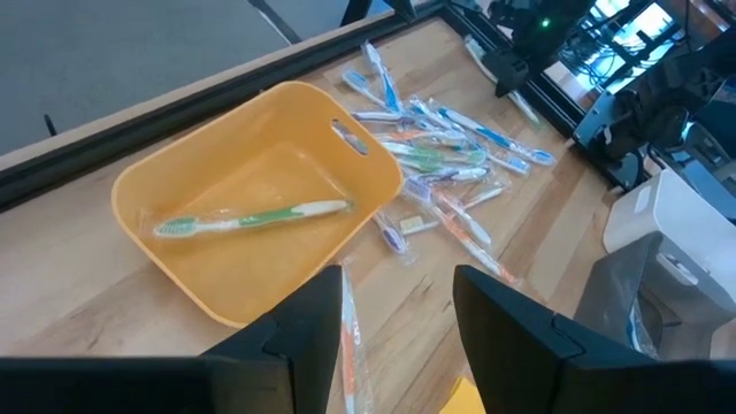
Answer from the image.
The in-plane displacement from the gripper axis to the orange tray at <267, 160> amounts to 12 cm left and 3 cm down.
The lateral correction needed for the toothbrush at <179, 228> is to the left.
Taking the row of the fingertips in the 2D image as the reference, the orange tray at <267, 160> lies above it.
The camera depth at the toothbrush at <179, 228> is 29 cm.
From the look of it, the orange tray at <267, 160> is 38 cm from the camera.
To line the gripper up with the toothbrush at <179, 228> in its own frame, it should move 16 cm left and 6 cm down.
